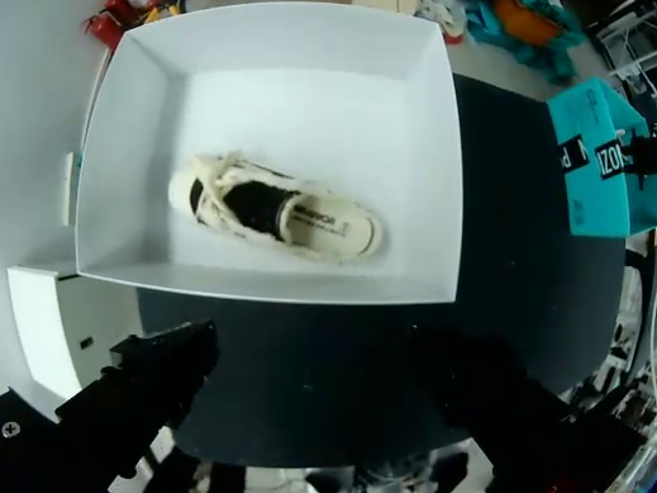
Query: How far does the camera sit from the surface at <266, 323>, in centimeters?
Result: roughly 34.5 cm
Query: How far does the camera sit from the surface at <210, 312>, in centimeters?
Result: roughly 33.8 cm
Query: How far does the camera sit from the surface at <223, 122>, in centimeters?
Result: roughly 32.1 cm
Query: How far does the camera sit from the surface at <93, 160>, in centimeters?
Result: roughly 19.5 cm
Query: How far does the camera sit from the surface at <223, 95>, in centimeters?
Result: roughly 31.8 cm
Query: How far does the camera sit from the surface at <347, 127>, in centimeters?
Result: roughly 33.4 cm
